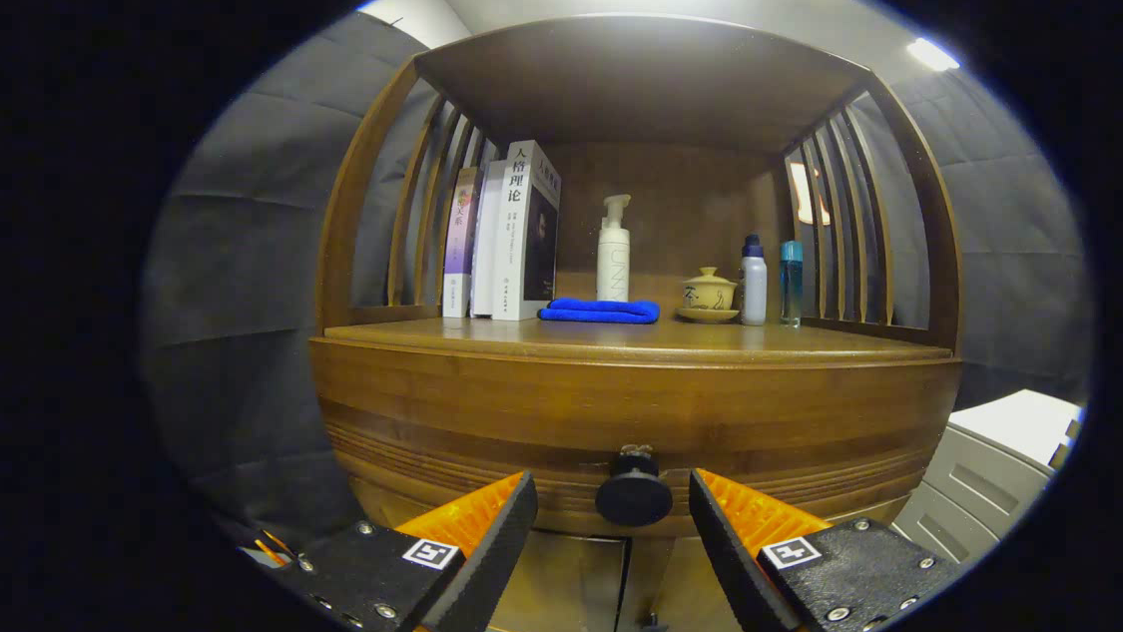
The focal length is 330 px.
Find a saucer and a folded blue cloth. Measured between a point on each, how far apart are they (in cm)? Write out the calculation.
Saucer: pixel (709, 316), depth ≈ 41.4 cm
Folded blue cloth: pixel (600, 312), depth ≈ 38.5 cm
Gap in the image plane ≈ 14.1 cm
Depth gap = 41.4 - 38.5 = 2.9 cm
Straight-line distance = √(gap in the image plane² + depth gap²) = √(14.1² + 2.9²) = 14.4 cm
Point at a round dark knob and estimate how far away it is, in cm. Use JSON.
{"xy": [634, 496], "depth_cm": 13.9}
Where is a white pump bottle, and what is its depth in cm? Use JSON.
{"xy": [614, 251], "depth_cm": 42.2}
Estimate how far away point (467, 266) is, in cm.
38.8
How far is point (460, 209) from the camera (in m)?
0.369
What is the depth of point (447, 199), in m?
0.366
